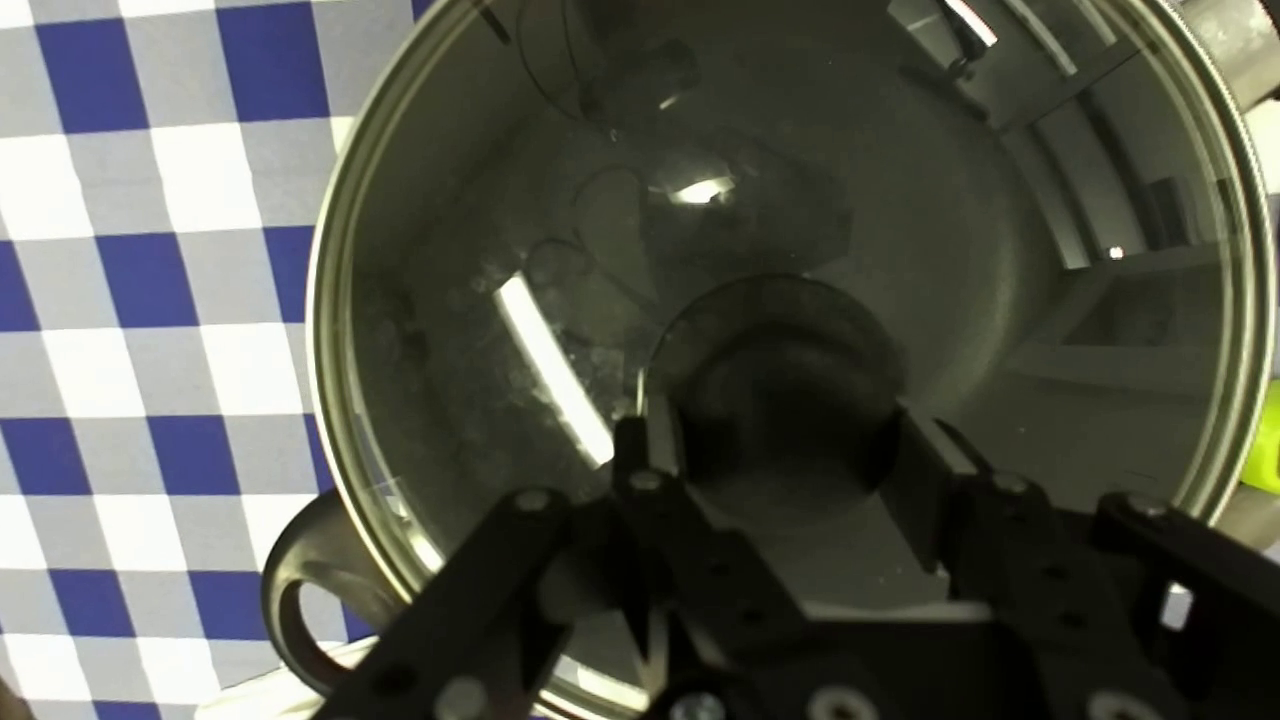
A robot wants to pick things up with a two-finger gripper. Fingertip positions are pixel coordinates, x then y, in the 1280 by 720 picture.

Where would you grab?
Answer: [[310, 491], [350, 668]]

